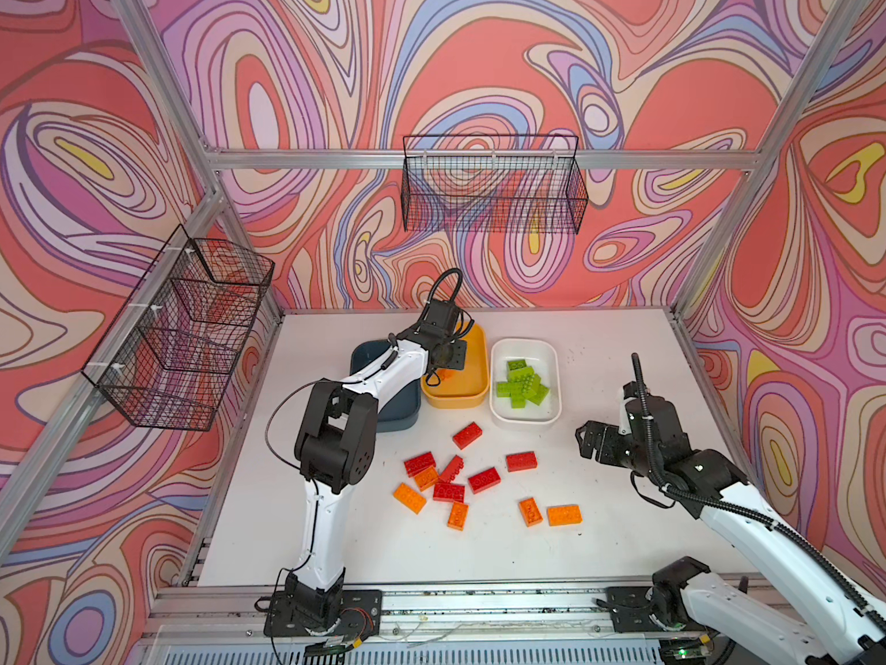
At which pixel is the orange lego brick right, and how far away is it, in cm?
(557, 516), 84.7 cm
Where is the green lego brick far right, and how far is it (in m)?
(539, 392), 1.018 m
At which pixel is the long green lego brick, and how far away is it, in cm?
(503, 389), 104.7 cm
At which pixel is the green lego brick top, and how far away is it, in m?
(526, 375), 1.063 m
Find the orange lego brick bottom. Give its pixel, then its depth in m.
(458, 515), 0.859 m
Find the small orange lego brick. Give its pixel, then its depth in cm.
(423, 479), 89.9 cm
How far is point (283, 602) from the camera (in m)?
0.75
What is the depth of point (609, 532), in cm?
85.2
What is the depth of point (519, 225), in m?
1.10
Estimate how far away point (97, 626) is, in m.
0.64
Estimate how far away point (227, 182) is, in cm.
97.8
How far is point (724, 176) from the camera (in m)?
0.98
